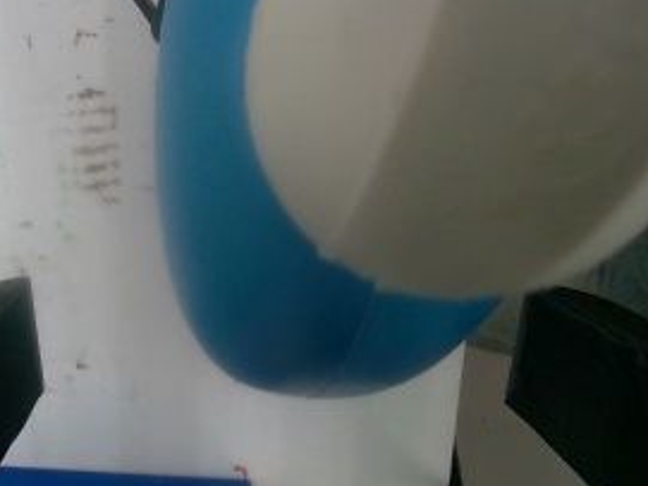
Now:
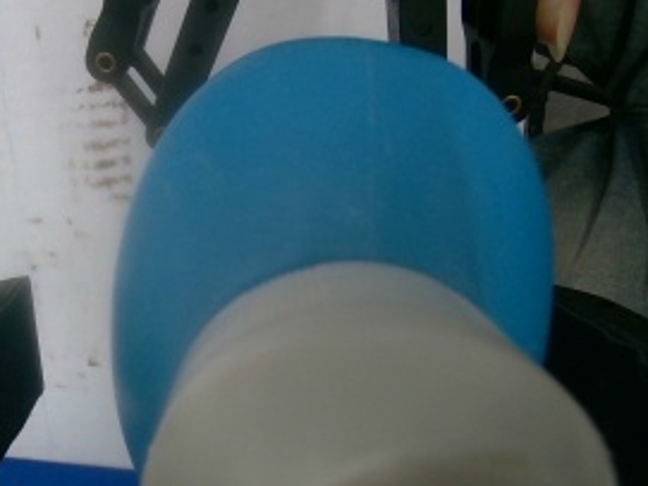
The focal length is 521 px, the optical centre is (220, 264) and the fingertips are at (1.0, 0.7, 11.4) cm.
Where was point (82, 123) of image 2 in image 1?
[72, 128]
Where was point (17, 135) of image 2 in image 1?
[8, 140]
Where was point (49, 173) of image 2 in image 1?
[38, 178]
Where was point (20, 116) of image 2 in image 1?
[10, 122]
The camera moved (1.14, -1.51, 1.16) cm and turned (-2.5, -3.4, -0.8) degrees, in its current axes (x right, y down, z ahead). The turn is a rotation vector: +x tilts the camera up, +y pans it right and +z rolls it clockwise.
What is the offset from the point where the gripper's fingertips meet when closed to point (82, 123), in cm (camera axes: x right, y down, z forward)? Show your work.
Same point in image 1: (72, 128)
Lens distortion: small
With the camera's turn undone = (72, 128) rotated by (2.5, 3.4, 0.8) degrees = (105, 104)
Disparity in x = 105 - 82 = 23 px
Pixels from centre = 105 - 220 = -115 px
Depth = (focal length · move right - pixels from centre · move ahead) / disparity = (521 · 1.14 - (-115) · 1.16) / 23 = (593.94 - (-133.4)) / 23 = 727.34 / 23 = 31.6 cm
Right of the camera = (x - centre x) · depth / focal length = (82 - 220) · 31.6 / 521 = -8.4 cm
Down from the camera = (y - centre y) · depth / focal length = (123 - 264) · 31.6 / 521 = -8.6 cm
From the fingertips = (right, down, depth) - fingertips = (-8.4, -8.6, 31.6) - (1.0, 0.7, 11.4) = (-9.4, -9.3, 20.2) cm
Would the fingertips close on that exact spot? no
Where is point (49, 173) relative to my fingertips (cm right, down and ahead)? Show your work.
Same point in image 1: (38, 178)
Lens distortion: small
With the camera's turn undone = (38, 178) rotated by (2.5, 3.4, 0.8) degrees = (72, 154)
Disparity in x = 72 - 49 = 23 px
Pixels from centre = 72 - 220 = -148 px
Depth = (focal length · move right - pixels from centre · move ahead) / disparity = (521 · 1.14 - (-148) · 1.16) / 23 = (593.94 - (-171.68)) / 23 = 765.62 / 23 = 33.3 cm
Right of the camera = (x - centre x) · depth / focal length = (49 - 220) · 33.3 / 521 = -10.9 cm
Down from the camera = (y - centre y) · depth / focal length = (173 - 264) · 33.3 / 521 = -5.8 cm
From the fingertips = (right, down, depth) - fingertips = (-10.9, -5.8, 33.3) - (1.0, 0.7, 11.4) = (-11.9, -6.5, 21.9) cm
Would the fingertips close on that exact spot? no
